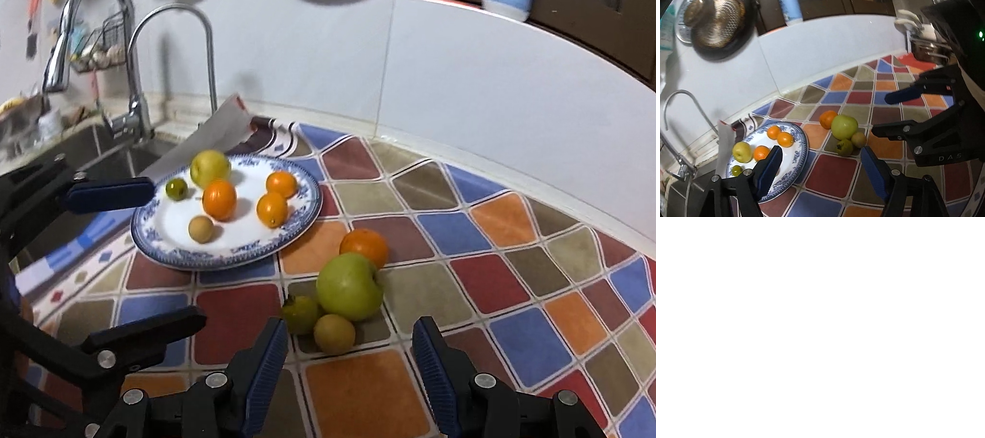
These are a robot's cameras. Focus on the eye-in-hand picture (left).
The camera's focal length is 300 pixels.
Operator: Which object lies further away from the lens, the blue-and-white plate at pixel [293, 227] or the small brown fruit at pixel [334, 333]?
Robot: blue-and-white plate
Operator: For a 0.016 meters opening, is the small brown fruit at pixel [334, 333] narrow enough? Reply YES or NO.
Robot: NO.
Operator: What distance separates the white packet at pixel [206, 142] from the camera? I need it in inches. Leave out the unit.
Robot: 15
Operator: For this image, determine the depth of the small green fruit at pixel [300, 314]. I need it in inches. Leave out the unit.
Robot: 8
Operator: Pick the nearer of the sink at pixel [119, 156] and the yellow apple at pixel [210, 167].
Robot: yellow apple
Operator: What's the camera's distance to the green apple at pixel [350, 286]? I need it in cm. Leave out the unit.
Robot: 20
